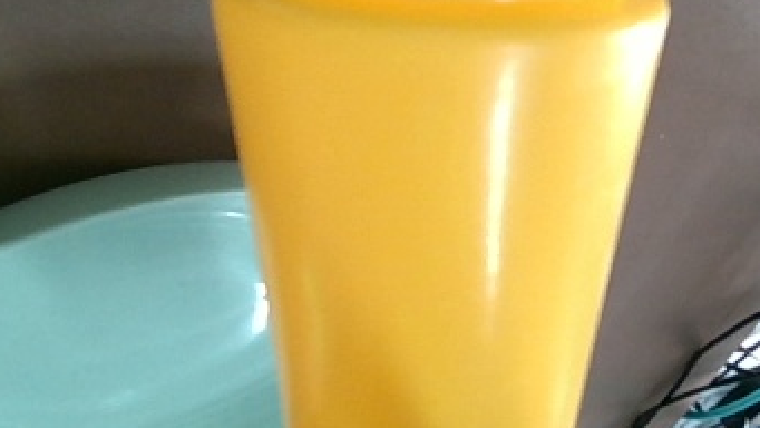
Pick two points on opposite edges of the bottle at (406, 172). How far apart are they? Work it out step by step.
Actual span: about 4.0 cm
Endpoints: (251, 195), (641, 138)
Span in the image = sqrt((641 - 251)^2 + (195 - 138)^2) = 394 px
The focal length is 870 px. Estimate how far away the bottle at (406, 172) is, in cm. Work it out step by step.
Depth = focal length * actual span / span in the image = 870 * 4.0 / 394 = 8.8 cm
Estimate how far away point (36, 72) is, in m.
0.20
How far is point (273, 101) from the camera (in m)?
0.08
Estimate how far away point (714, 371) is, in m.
0.74
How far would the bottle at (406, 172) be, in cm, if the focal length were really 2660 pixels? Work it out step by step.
Depth = focal length * actual span / span in the image = 2660 * 4.0 / 394 = 27.0 cm
